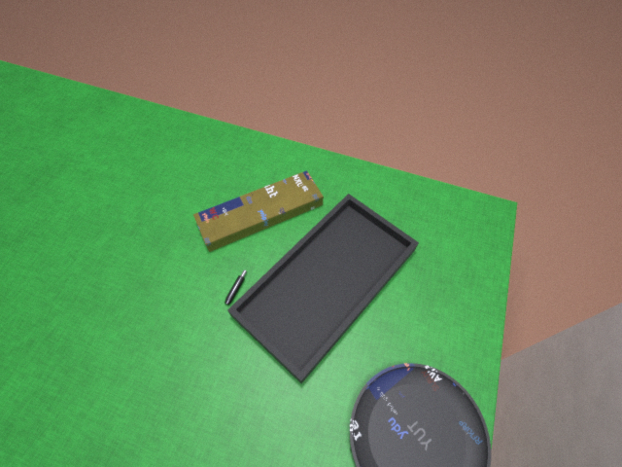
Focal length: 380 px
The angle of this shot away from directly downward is 30 degrees.
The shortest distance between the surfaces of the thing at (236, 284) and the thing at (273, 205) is 49 mm.
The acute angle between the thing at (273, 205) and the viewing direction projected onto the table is 63 degrees.
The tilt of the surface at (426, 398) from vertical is 90 degrees.
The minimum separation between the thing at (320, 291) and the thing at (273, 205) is 24 mm.
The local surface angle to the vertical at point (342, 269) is 90 degrees.
